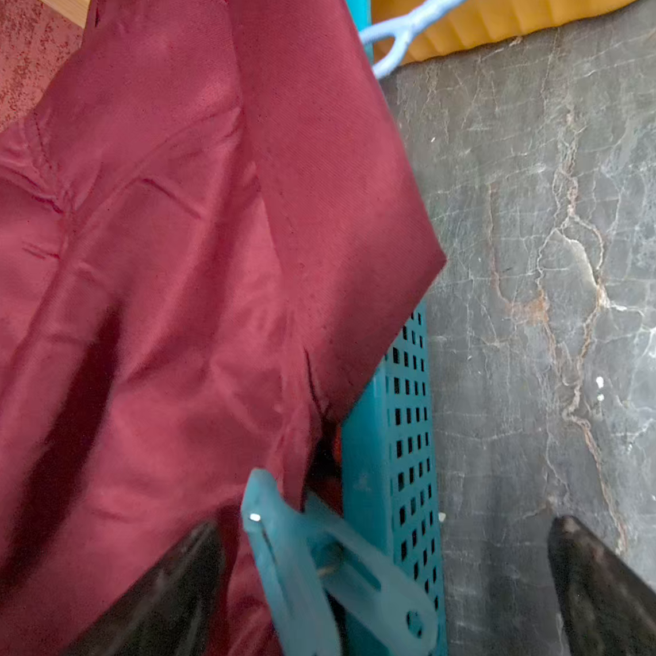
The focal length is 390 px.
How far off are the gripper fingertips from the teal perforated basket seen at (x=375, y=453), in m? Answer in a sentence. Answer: Measured at the fingertips, my distance to the teal perforated basket seen at (x=375, y=453) is 0.019m.
